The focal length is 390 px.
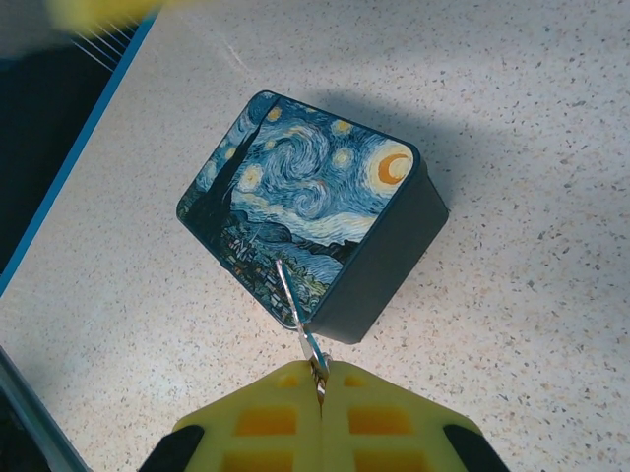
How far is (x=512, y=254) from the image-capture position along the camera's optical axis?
24.3 cm

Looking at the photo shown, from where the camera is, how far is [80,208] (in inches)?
23.03

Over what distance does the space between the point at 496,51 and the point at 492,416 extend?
0.27m

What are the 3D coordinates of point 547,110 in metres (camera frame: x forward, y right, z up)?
(0.265, 0.160, 0.090)

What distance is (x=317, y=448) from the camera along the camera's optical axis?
0.188ft

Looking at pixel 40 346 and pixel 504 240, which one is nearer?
pixel 504 240

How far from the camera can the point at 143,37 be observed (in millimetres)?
724

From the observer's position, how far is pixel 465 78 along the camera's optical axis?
30.9 centimetres

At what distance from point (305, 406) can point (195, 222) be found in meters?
0.25

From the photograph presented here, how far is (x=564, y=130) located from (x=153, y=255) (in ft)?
1.35

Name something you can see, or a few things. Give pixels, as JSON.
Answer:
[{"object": "key", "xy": [297, 319]}]

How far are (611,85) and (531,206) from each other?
3.77 inches

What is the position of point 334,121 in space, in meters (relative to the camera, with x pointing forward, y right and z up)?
(0.260, 0.012, 0.080)

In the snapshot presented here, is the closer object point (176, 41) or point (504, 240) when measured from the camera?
point (504, 240)

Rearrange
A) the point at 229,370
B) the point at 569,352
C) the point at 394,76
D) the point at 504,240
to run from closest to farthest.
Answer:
1. the point at 569,352
2. the point at 504,240
3. the point at 229,370
4. the point at 394,76

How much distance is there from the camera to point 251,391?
0.08 meters

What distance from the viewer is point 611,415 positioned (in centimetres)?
19.1

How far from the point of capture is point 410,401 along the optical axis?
0.07 m
